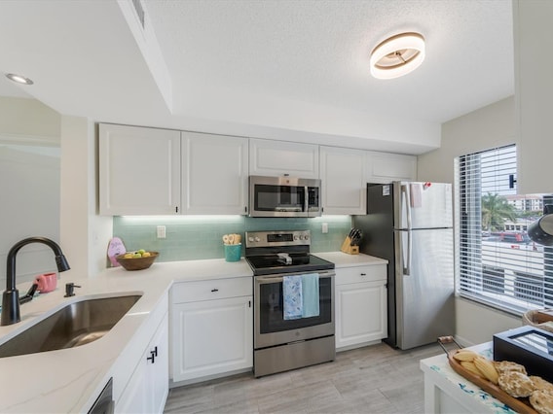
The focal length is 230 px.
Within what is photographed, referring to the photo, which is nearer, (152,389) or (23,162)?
(152,389)

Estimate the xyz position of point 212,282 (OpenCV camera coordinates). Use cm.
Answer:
(-51, 62, 195)

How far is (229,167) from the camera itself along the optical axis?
2304 mm

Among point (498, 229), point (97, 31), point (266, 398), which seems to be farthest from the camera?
point (498, 229)

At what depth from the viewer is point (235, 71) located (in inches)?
69.0

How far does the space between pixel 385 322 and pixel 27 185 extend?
3.84 metres

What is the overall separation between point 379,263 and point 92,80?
106 inches

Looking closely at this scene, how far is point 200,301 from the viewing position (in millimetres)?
1924

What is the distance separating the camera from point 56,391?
2.30 ft

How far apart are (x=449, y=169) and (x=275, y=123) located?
2.04m

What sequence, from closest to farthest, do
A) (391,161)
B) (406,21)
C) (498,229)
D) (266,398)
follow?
(406,21), (266,398), (498,229), (391,161)

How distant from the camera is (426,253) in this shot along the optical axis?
2.32 m

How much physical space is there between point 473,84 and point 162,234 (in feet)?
10.1

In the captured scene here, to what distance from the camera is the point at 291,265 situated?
2.11 metres

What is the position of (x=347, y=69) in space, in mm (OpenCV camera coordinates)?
(523, -1004, 1674)

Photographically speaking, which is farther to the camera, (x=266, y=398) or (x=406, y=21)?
(x=266, y=398)

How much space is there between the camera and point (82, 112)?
1.85m

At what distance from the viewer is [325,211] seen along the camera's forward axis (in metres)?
2.60

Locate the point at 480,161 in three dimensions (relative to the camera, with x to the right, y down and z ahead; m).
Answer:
(2.10, -0.46, 2.28)

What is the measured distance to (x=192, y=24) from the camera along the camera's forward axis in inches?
52.3

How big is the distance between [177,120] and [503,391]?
94.3 inches

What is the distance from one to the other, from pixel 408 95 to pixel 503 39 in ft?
2.34
